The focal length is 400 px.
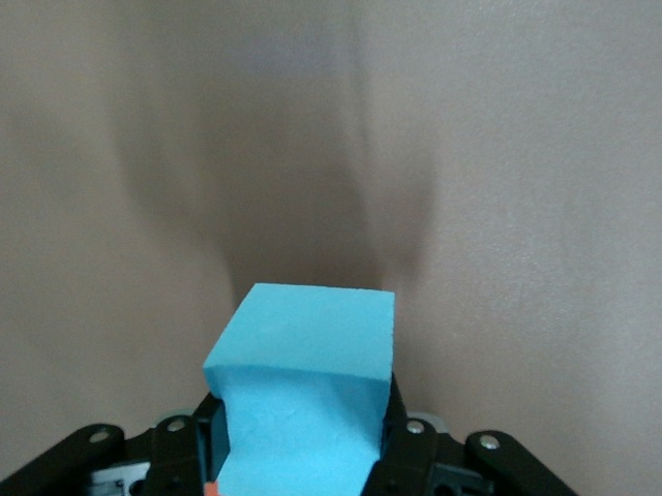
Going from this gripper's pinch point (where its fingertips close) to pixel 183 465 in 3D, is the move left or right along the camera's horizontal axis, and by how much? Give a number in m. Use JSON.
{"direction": "left", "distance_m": 0.024}

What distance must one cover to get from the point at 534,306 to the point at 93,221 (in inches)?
8.79

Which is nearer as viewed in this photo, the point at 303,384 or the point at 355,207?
the point at 303,384

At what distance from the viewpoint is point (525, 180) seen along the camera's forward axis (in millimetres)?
165

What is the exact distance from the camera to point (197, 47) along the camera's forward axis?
174 mm

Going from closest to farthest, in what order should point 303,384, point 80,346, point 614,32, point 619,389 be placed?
point 303,384 < point 614,32 < point 619,389 < point 80,346

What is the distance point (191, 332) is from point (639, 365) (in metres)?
0.219

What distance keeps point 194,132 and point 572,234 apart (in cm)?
17.3

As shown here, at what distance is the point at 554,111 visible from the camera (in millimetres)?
156

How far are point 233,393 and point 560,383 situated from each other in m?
0.154

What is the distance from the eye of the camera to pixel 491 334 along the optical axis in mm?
187

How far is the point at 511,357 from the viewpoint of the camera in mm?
188

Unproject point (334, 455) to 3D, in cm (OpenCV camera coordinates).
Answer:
(0.0, 6.3, 12.4)

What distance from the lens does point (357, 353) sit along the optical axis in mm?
123

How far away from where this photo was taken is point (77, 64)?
0.187 metres

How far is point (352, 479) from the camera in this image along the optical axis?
0.126m

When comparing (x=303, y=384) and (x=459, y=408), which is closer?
(x=303, y=384)

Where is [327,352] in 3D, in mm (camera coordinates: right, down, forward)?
(-2, 31, 123)

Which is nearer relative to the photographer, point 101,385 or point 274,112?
point 274,112

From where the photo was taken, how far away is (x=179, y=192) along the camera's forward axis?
197 mm

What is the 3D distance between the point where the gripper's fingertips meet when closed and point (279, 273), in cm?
6.5

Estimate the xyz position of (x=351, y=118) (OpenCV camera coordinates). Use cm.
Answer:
(0.7, -5.7, 17.1)

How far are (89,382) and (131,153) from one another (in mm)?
149

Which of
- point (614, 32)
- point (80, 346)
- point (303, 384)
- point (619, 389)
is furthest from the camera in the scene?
point (80, 346)

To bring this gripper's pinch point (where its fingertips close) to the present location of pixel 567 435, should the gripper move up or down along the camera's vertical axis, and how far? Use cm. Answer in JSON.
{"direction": "down", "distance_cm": 2.8}

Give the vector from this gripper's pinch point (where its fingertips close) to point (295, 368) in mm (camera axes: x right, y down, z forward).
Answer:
(-1, -29, -48)

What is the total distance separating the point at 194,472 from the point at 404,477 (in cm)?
4.6
